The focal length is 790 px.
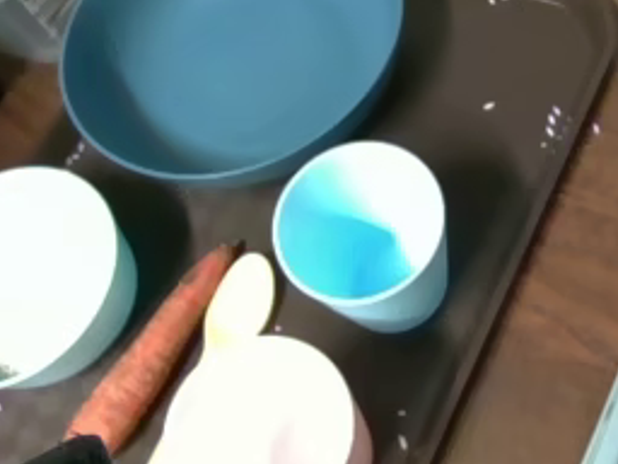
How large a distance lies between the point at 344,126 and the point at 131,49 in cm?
16.4

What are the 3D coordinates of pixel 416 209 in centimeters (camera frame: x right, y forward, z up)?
(5.1, 36.6, 1.1)

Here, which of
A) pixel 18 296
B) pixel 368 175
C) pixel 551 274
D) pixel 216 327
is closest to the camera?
pixel 368 175

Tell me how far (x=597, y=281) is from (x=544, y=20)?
0.558 ft

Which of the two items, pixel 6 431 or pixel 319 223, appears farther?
pixel 6 431

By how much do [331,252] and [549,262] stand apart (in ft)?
0.38

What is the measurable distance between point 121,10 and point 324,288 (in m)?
0.25

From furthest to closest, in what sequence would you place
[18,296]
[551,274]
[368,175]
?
[18,296] > [551,274] > [368,175]

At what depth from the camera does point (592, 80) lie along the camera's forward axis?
0.42m

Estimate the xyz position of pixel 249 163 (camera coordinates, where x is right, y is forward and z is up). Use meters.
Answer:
(-0.032, 0.477, 0.041)

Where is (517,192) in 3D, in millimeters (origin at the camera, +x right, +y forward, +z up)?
(115, 418, 22)

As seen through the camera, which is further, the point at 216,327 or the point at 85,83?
the point at 85,83

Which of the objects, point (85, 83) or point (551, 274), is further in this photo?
point (85, 83)

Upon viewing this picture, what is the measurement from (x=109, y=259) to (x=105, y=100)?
0.12 m

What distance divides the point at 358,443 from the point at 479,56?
0.806 feet

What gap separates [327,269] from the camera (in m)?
0.38

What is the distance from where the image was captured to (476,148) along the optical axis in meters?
0.44

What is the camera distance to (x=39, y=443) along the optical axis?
0.45m

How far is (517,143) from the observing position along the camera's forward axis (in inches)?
16.92

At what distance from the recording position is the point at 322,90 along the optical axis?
1.583ft

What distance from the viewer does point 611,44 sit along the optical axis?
43.0cm

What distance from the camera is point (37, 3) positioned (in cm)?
51.2

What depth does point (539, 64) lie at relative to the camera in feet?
1.47
